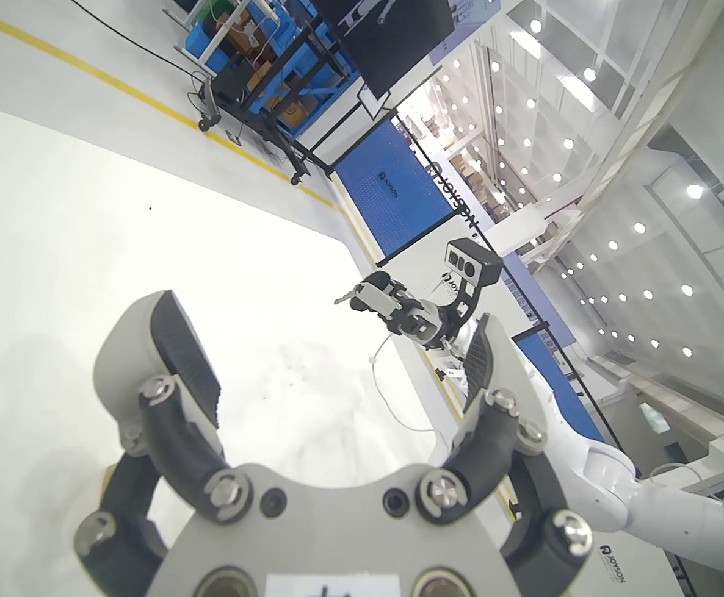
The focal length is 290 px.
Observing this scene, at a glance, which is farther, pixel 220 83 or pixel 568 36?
pixel 568 36

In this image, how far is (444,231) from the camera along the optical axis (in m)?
3.22

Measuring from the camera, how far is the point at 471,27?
289.2 cm

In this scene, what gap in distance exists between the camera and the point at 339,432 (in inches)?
17.04

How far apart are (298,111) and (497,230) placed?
12.144 feet

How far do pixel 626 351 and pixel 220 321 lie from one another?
7488 mm

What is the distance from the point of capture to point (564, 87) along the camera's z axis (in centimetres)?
393.7

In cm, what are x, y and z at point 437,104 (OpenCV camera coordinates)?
(138.9, -357.2, 538.5)

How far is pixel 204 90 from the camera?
202.5cm

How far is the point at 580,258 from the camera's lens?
5840 millimetres

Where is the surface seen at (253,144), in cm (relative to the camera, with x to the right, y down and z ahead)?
(-94.1, -133.4, 244.4)

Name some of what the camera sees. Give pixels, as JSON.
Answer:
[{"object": "key", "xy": [344, 299]}]

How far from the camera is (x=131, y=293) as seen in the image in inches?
10.58

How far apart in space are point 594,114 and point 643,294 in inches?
120.90

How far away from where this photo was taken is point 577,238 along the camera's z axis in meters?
5.79

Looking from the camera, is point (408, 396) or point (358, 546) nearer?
point (358, 546)

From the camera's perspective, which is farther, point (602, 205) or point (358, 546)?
point (602, 205)

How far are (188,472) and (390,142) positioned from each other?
13.108 ft
